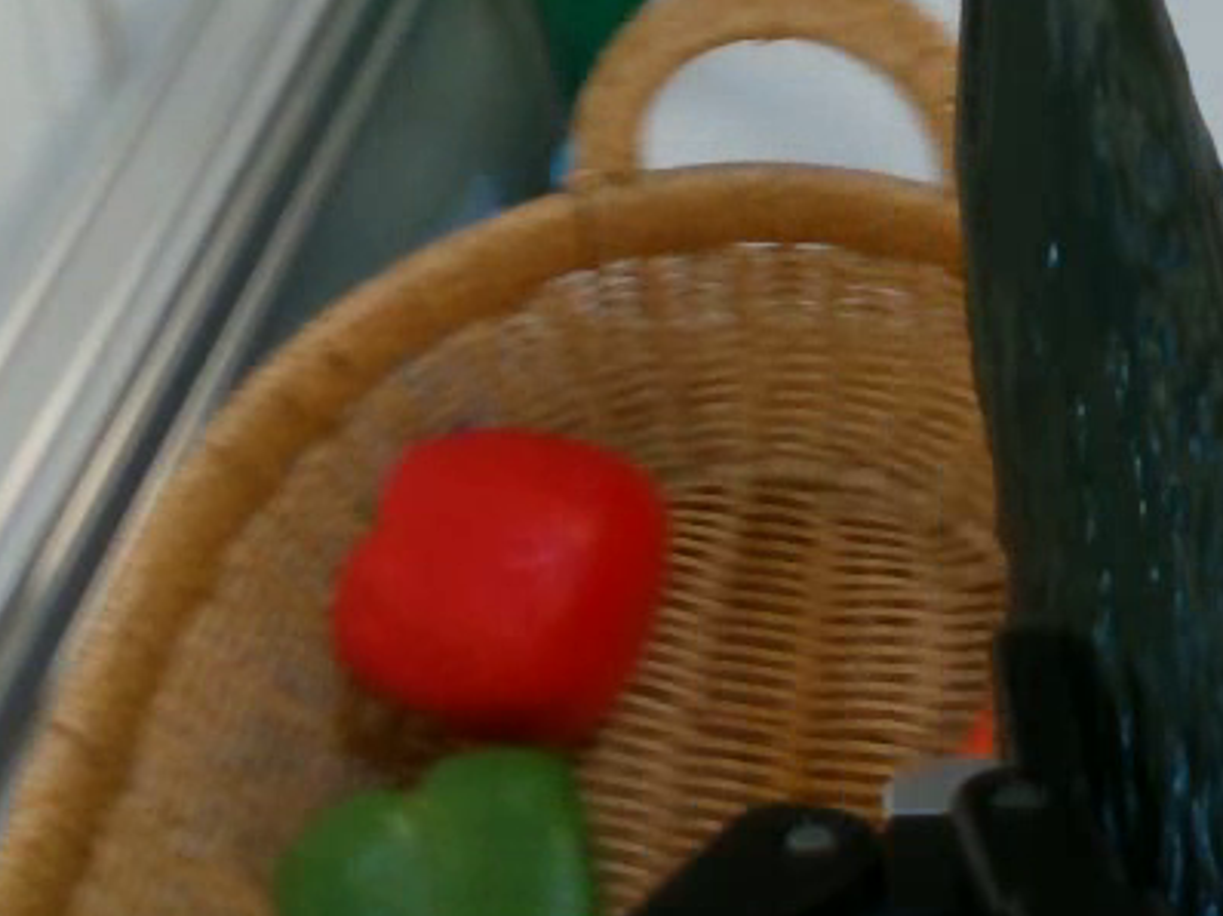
Is the breadth of the red pepper seen at [499, 591] smaller than 30 millimetres? -> no
Can you tell how far the red pepper seen at [499, 591] is from the camera? No need to be exact. -> roughly 395 millimetres
Tell me the distance between the green pepper seen at [431, 905] and the red pepper seen at [499, 591]. No need to be exact. -> roughly 67 millimetres
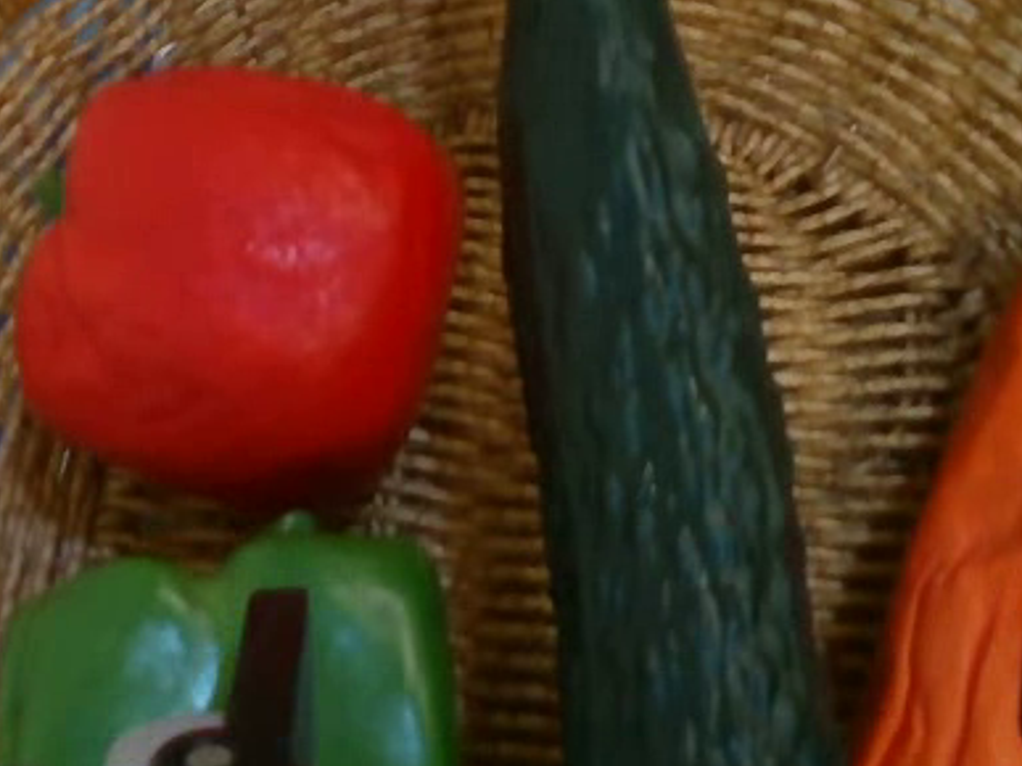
Can you tell how far the red pepper seen at [231, 310] is from the camera? No need to be exact. -> roughly 231 millimetres
Tell me the distance between the red pepper seen at [231, 310] and the green pepper seen at [125, 648]. No need to be exact. -> roughly 51 millimetres
